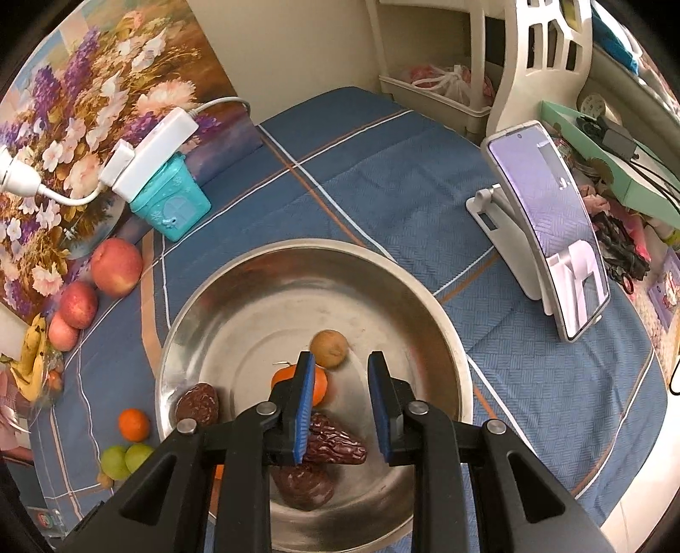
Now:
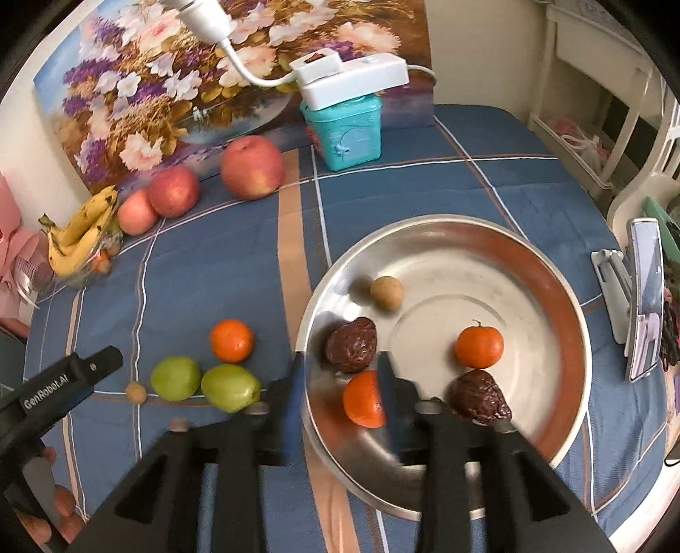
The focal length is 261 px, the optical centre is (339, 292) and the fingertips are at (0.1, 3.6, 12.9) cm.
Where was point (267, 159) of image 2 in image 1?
[118, 259]
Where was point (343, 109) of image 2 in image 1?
[149, 189]
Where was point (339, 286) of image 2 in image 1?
[176, 363]
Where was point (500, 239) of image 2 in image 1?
[306, 254]
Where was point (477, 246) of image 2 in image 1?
[289, 271]
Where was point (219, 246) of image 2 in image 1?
[113, 347]
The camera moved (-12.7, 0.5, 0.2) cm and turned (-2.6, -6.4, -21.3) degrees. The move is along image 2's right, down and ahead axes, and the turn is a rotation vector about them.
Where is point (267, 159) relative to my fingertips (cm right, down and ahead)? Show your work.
Same point in image 1: (118, 259)
Lens distortion: too large to triangulate
Depth: about 25.0 cm
Right of the camera: about -7.8 cm
Down from the camera: about -14.4 cm
Offset = (right, down, depth) - fingertips = (-7.8, -14.4, 25.0) - (0.1, 3.6, 12.9) = (-7.9, -18.0, 12.1) cm
Would the fingertips close on that exact spot? no
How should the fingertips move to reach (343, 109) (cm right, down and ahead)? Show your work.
Same point in image 1: (149, 189)
Lens distortion: too large to triangulate
Depth: about 21.7 cm
Right of the camera: about 0.4 cm
Down from the camera: about -18.4 cm
Offset = (right, down, depth) - fingertips = (0.4, -18.4, 21.7) - (0.1, 3.6, 12.9) = (0.3, -22.0, 8.8) cm
Would the fingertips close on that exact spot? no
